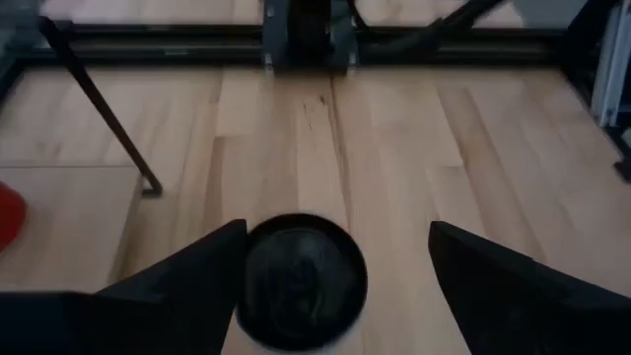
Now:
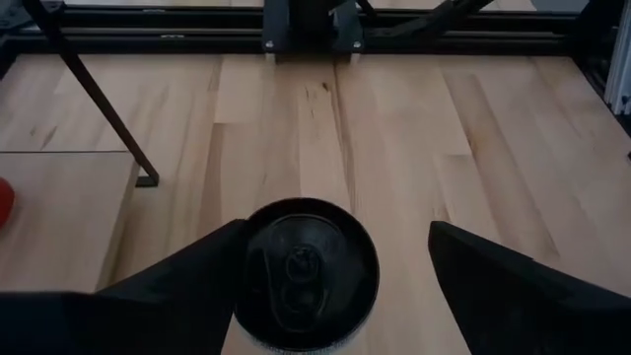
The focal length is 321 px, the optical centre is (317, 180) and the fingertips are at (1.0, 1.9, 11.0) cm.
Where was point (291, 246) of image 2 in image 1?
[288, 257]
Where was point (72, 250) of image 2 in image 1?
[81, 259]
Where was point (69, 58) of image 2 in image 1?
[78, 76]
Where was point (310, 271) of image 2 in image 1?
[305, 280]
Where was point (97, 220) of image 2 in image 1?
[105, 231]
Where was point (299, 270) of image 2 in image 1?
[295, 279]
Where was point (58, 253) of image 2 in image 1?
[68, 262]
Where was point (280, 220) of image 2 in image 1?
[278, 234]
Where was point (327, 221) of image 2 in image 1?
[322, 234]
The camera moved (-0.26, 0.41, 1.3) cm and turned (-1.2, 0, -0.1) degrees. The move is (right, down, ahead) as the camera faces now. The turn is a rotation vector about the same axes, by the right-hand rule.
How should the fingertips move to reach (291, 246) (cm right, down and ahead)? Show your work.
Match in image 1: (288, 257)
Lens distortion: small
With the camera's turn undone = (288, 257) rotated by (1.2, 0, 0.1) degrees = (288, 250)
Parallax in y = 250 - 246 = 4 px, too small to triangulate
Estimated depth ≈ 11.5 cm
Right of the camera = (x - centre x) · depth / focal length = (291 - 317) · 11.5 / 321 = -0.9 cm
Down from the camera = (y - centre y) · depth / focal length = (246 - 180) · 11.5 / 321 = 2.4 cm
From the fingertips = (right, down, depth) - fingertips = (-0.9, 2.4, 11.5) - (1.0, 1.9, 11.0) = (-1.9, 0.5, 0.5) cm
Would closing now pinch that exact spot? yes
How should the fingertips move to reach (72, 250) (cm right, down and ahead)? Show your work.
Match in image 1: (81, 259)
Lens distortion: small
With the camera's turn undone = (81, 259) rotated by (1.2, 0, 0.1) degrees = (82, 251)
Parallax in x = 82 - 72 = 10 px
Pixels from centre = 82 - 317 = -235 px
Depth = (focal length · move right - pixels from centre · move ahead) / parallax = (321 · (-0.26) - (-235) · 1.3) / 10 = (-83.46 - (-305.5)) / 10 = 222.04 / 10 = 22.2 cm
Right of the camera ≈ -17.2 cm
Down from the camera ≈ 4.9 cm
From the fingertips = (right, down, depth) - fingertips = (-17.2, 4.9, 22.2) - (1.0, 1.9, 11.0) = (-18.2, 3.0, 11.2) cm
Would closing now pinch that exact spot? no
